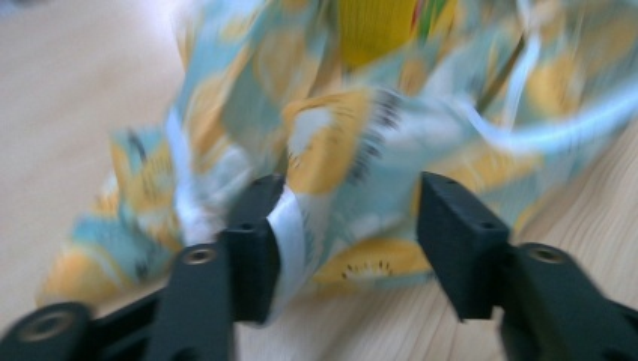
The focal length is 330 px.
**Question:** Could you estimate how far the spot at <176, 50> is from the camera?
**Answer:** 26.7 centimetres

**Question:** Taking 14 centimetres as the threshold, is the spot at <485, 268> beyond it from the camera? Write 1 for yes and 0 for no.
**Answer:** 0

**Question:** Is the spot at <405, 283> nearer to the camera than the spot at <56, 35>, or the other way round?
**Answer:** The spot at <405, 283>

**Question:** Looking at this photo, what's the depth of the spot at <101, 27>?
**Answer:** 30.0 centimetres

